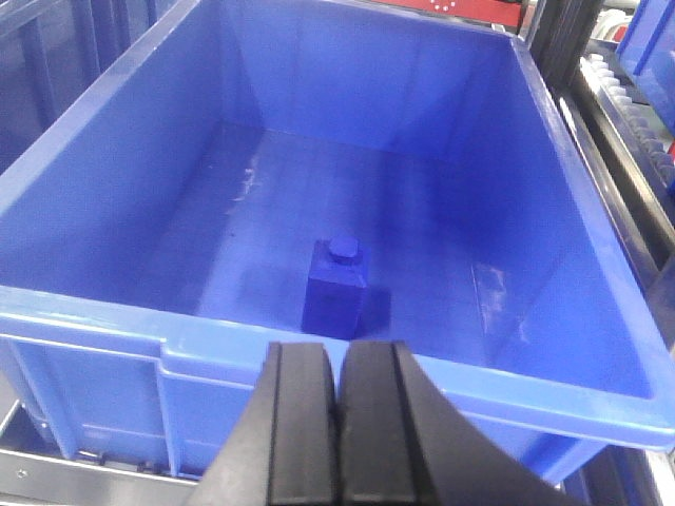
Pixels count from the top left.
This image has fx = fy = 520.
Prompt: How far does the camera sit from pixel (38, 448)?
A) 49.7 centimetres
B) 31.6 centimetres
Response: B

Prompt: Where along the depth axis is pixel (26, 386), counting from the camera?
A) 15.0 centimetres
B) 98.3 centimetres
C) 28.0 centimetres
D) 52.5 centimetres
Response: C

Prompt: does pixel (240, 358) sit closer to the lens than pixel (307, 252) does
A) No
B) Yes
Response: B

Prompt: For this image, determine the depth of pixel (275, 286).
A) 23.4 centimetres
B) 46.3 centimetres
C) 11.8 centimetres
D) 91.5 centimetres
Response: B

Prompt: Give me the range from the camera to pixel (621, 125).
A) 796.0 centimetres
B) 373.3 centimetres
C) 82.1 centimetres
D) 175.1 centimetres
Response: C

